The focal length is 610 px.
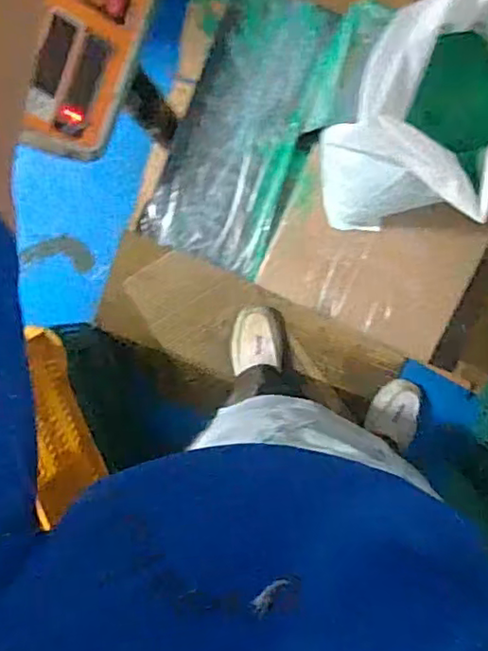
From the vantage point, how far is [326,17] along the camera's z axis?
676 millimetres

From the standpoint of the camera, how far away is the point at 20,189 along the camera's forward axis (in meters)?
1.195

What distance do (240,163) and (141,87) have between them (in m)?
0.251

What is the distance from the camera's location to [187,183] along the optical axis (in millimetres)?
712

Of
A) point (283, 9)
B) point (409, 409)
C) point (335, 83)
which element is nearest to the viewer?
point (335, 83)

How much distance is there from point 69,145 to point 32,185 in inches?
24.73

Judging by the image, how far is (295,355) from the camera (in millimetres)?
1228

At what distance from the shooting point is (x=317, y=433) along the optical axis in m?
0.610

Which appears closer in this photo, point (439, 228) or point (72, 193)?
point (439, 228)

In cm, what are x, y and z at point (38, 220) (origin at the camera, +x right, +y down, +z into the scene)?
(-39.1, -19.5, 121.7)

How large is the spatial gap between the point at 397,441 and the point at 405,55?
870mm

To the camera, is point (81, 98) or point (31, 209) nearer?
point (81, 98)

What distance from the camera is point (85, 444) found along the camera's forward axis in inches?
35.42

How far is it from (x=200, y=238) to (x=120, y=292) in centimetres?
54.0

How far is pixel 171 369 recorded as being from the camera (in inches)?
48.33

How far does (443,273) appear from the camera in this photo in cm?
69.9

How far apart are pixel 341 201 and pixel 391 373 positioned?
599 millimetres

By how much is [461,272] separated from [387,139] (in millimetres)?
262

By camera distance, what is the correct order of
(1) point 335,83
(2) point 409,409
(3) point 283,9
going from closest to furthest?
1. (1) point 335,83
2. (3) point 283,9
3. (2) point 409,409

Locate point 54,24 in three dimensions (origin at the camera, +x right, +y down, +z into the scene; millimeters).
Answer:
(-166, -264, 578)

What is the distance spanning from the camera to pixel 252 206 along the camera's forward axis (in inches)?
27.94

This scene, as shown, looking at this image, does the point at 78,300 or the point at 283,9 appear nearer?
the point at 283,9

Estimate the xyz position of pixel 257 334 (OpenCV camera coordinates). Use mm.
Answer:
(29, 21, 1186)
